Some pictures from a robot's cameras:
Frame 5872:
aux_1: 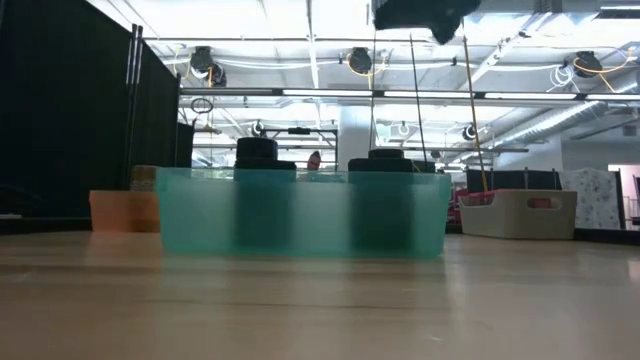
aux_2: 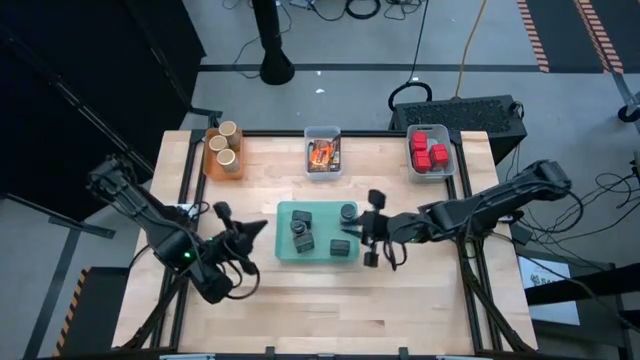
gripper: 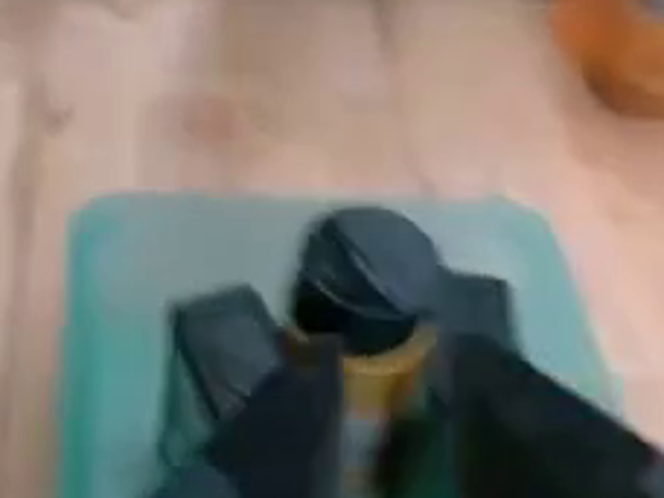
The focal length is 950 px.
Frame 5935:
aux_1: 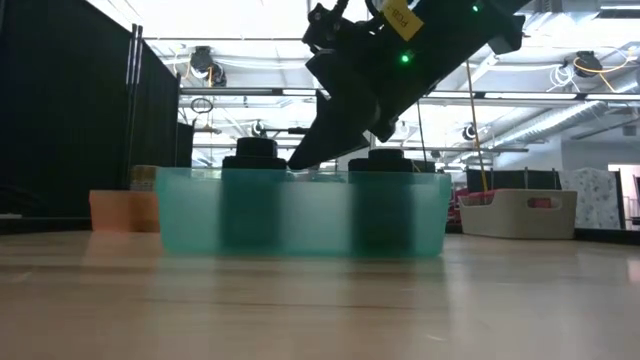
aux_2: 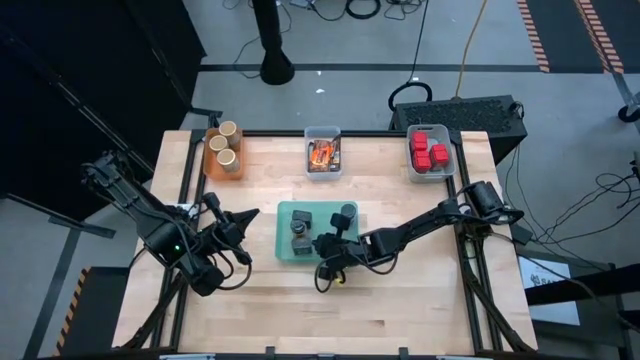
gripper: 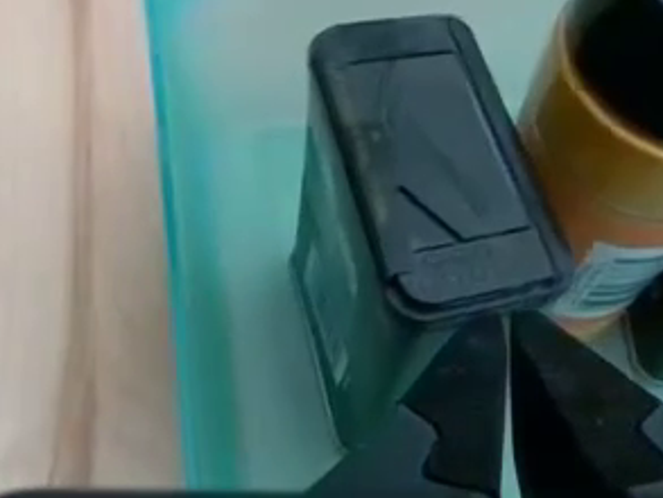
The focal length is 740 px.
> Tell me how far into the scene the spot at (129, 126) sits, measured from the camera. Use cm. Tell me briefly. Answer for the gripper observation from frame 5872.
The distance between the lens and the spot at (129, 126) is 46.9 centimeters.
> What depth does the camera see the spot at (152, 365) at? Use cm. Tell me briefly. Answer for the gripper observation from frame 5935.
The distance between the lens and the spot at (152, 365) is 18.2 centimeters.
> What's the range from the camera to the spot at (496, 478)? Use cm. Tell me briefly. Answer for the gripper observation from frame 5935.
The spot at (496, 478) sits 6.2 centimeters from the camera.
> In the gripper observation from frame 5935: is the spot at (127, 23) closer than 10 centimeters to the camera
No.
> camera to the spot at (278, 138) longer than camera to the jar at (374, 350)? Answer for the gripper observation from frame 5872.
Yes.
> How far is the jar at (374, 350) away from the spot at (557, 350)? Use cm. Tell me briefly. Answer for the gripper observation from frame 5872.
The distance from the jar at (374, 350) to the spot at (557, 350) is 9.8 centimeters.
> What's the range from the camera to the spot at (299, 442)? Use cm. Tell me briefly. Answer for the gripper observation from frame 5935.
The z-distance from the camera to the spot at (299, 442) is 17.5 centimeters.
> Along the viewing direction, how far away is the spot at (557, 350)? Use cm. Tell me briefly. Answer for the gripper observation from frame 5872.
The range from the camera to the spot at (557, 350) is 34.9 centimeters.
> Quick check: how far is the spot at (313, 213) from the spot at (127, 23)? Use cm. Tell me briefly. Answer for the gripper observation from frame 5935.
As the crow flies, the spot at (313, 213) to the spot at (127, 23) is 12.2 centimeters.
